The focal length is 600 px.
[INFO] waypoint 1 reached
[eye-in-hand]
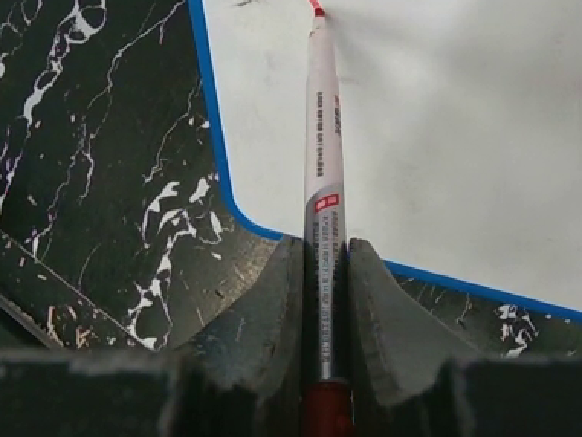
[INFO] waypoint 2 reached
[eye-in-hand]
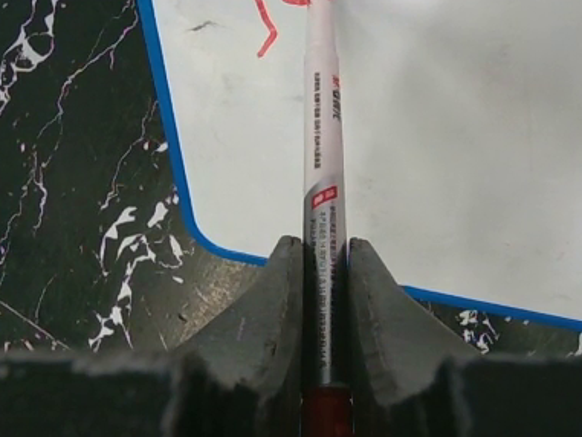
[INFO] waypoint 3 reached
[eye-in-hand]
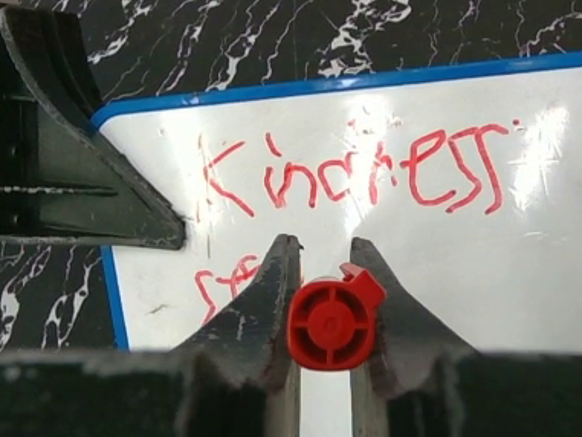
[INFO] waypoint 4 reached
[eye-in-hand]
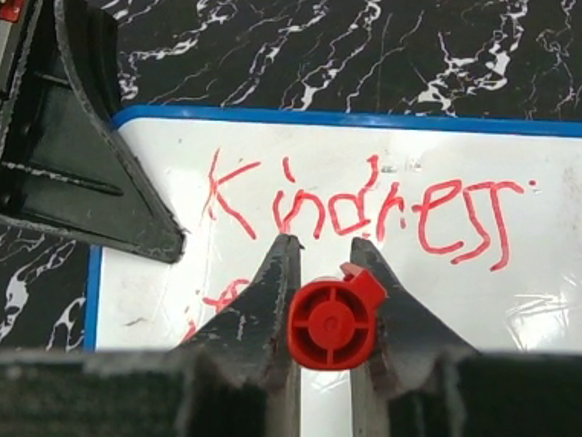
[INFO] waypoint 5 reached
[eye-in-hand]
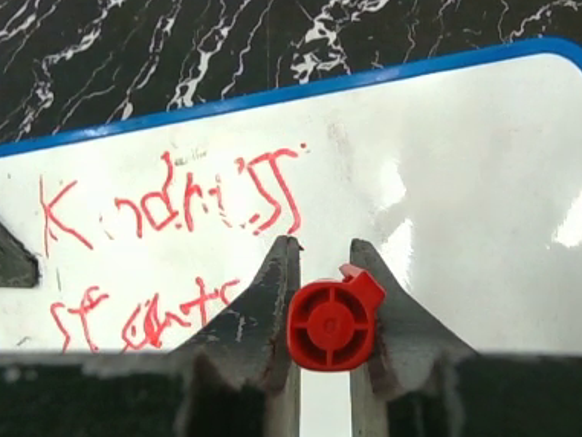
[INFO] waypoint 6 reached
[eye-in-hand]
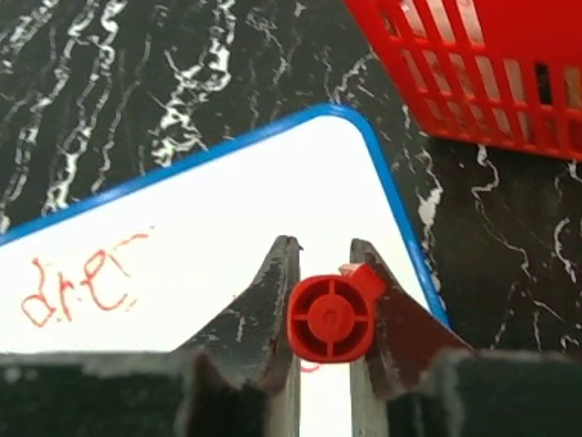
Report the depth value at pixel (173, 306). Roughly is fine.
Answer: Roughly 0.29 m.
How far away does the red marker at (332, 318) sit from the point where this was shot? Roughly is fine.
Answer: Roughly 0.09 m.
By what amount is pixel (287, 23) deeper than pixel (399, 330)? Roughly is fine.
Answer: By about 0.44 m.
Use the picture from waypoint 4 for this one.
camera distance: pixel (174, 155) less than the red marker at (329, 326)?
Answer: No
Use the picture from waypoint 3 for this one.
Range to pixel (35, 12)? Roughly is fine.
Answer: Roughly 0.26 m from the viewpoint.
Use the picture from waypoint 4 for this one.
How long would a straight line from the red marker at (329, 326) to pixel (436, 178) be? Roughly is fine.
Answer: Roughly 0.16 m in a straight line.
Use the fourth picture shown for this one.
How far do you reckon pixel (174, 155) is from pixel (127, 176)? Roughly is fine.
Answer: Just about 0.02 m.
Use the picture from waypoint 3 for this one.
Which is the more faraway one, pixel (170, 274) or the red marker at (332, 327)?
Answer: Pixel (170, 274) is more distant.
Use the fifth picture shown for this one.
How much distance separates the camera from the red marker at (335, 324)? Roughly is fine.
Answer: Roughly 0.09 m.
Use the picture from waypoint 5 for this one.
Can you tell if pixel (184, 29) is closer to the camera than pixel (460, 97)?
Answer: No
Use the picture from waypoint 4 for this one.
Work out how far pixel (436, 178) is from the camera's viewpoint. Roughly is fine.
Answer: I'd estimate 0.23 m.
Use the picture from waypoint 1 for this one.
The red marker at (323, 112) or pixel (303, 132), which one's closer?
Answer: The red marker at (323, 112), it seems.
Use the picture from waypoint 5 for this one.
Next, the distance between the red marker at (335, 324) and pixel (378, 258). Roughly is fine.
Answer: Roughly 0.04 m in a straight line.
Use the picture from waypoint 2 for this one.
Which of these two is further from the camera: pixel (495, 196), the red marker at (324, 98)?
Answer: Pixel (495, 196), I'd say.
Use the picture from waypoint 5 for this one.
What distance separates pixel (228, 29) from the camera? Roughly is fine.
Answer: Somewhere near 0.51 m.
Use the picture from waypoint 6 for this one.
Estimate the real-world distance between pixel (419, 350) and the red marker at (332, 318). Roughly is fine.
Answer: Roughly 0.02 m in a straight line.
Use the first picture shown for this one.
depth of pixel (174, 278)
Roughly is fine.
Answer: Roughly 0.33 m.
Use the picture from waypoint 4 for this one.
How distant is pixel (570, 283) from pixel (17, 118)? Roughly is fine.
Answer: I'd say 0.23 m.
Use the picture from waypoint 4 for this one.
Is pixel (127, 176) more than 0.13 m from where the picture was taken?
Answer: Yes
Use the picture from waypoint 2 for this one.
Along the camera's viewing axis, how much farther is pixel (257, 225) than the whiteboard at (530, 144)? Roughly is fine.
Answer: I'd say 0.07 m.
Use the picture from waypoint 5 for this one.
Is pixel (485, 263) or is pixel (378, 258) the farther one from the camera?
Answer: pixel (485, 263)
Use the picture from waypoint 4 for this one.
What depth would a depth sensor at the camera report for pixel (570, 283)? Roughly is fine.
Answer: 0.22 m.
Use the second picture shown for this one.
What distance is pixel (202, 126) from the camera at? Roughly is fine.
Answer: Roughly 0.24 m.
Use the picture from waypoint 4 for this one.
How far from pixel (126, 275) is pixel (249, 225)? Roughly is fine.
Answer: Somewhere around 0.06 m.
